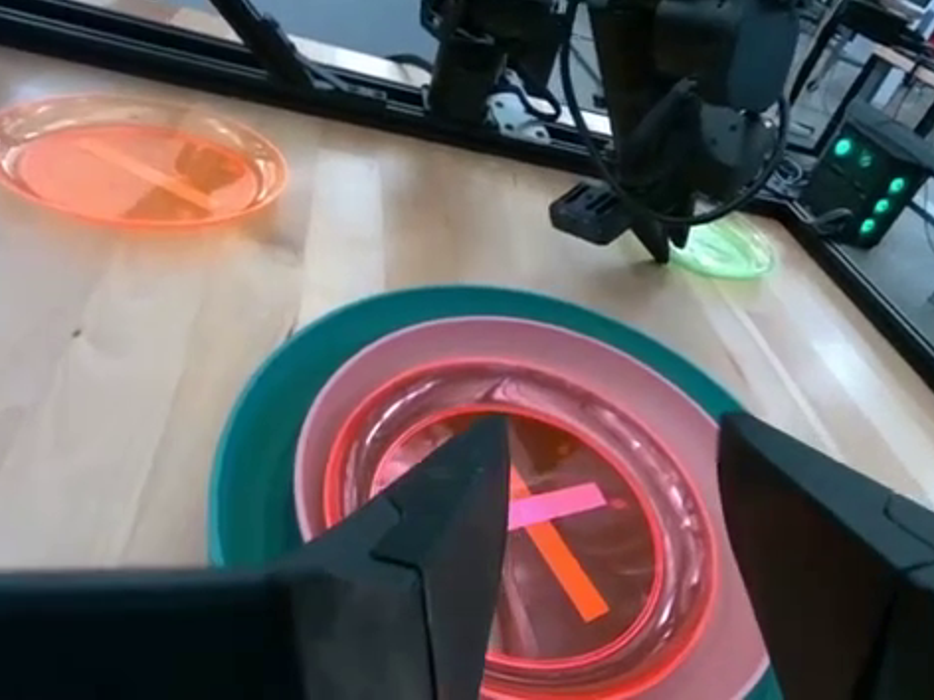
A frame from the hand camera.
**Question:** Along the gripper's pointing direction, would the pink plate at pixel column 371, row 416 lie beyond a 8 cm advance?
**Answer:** Yes.

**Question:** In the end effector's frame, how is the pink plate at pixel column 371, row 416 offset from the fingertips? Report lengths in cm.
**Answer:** Left by 8.2 cm, down by 6.0 cm, forward by 13.4 cm.

